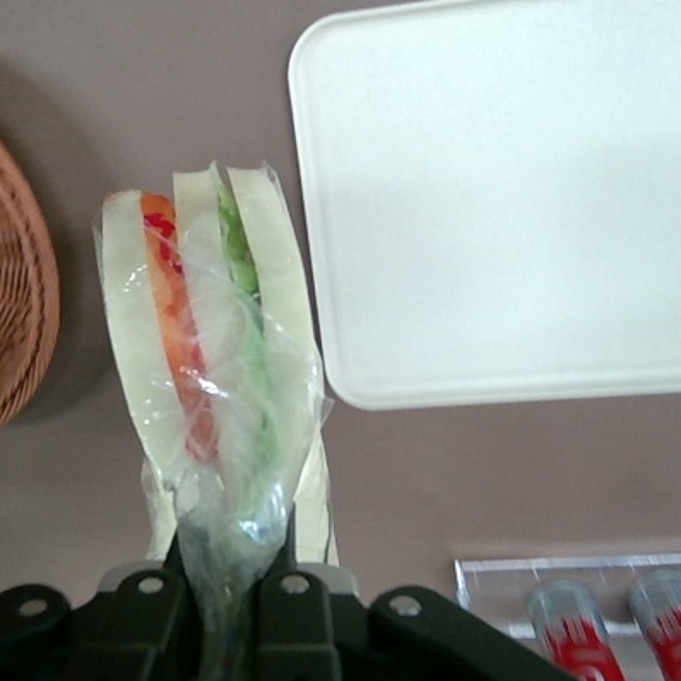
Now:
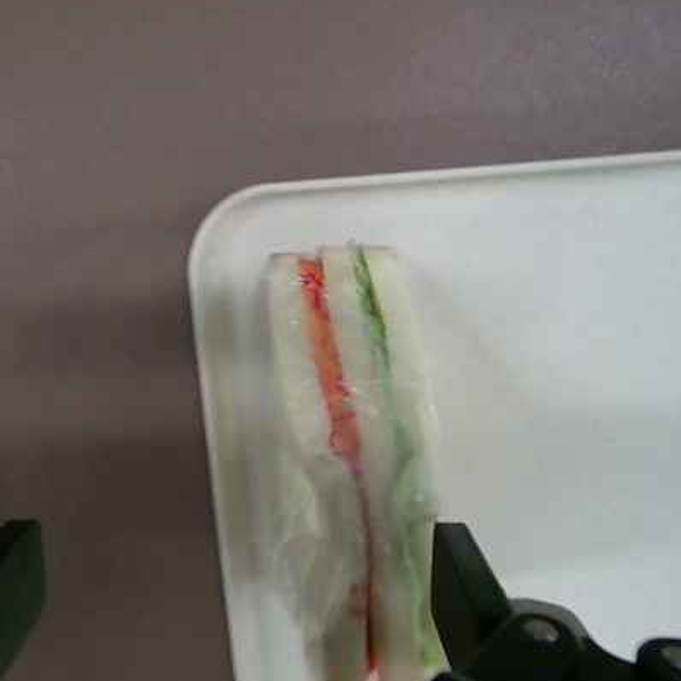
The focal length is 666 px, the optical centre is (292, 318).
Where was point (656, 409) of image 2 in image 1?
[577, 148]
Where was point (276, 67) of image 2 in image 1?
out of view
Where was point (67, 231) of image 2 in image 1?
[202, 56]
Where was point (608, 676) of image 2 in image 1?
on the gripper
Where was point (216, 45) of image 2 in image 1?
out of view
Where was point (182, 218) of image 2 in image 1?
[278, 42]
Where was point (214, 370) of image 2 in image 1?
[303, 142]
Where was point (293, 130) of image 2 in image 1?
out of view
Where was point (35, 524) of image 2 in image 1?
on the gripper
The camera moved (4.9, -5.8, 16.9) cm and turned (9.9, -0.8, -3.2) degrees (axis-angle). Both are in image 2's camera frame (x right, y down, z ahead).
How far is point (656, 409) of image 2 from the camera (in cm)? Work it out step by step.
Same point in image 1: (577, 148)
Lens distortion: small
Corrected for the turn = (577, 148) rotated by (-9.9, 0.8, 3.2) degrees = (586, 282)
Disparity in y = 282 − 409 = -127 px
Pixels from centre = 282 − 318 = -36 px
Depth = (focal length × move down − pixels from centre × move ahead) / disparity = (666 × (-5.8) − (-36) × 16.9) / (-127) = (-3862.8 − (-608.4)) / (-127) = -3254.4 / (-127) = 25.6 cm
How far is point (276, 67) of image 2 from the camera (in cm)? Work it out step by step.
Same point in image 1: out of view, so can't triangulate
Estimated depth ≈ 24.8 cm
